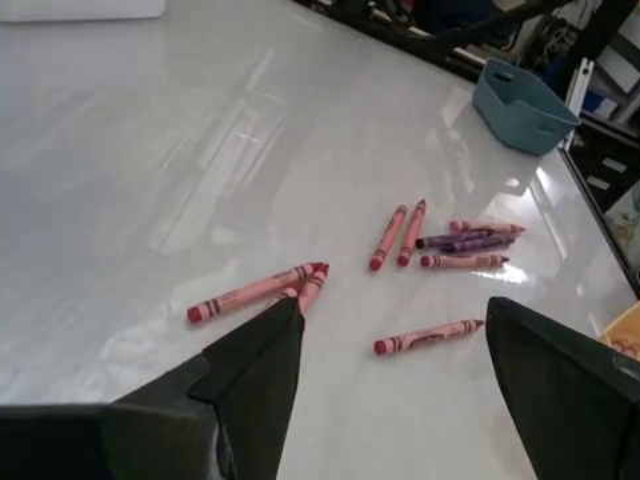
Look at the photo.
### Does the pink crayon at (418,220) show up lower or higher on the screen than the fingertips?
Higher

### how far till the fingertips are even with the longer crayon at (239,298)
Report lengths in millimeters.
124 millimeters

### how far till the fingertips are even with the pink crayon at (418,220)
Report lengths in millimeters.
263 millimeters

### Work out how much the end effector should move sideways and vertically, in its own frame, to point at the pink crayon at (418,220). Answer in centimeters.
4.4 centimeters right; 5.4 centimeters down

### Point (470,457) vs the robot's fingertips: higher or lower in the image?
Lower

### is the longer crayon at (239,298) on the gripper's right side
No

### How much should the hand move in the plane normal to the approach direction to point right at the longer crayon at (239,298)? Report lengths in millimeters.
76 millimeters left; 58 millimeters down

